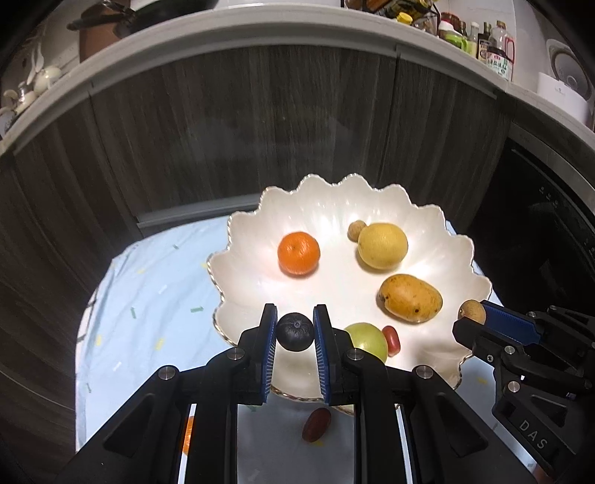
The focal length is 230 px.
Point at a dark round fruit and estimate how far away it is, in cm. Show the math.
Location: (295, 331)
Endpoints: (294, 312), (294, 352)
Apparent span = 352 − 312 = 40 px
True span ≈ 2.0 cm
Distance from the camera = focal length × true span / apparent span = 230 × 2.0 / 40 = 11.5 cm
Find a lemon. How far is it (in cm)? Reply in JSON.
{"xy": [382, 245], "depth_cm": 23.4}
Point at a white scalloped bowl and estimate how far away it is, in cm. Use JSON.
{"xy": [335, 208], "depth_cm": 29.9}
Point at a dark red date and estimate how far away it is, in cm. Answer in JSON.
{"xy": [316, 424], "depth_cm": 14.8}
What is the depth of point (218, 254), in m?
0.206
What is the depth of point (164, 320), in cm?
22.1
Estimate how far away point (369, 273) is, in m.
0.262
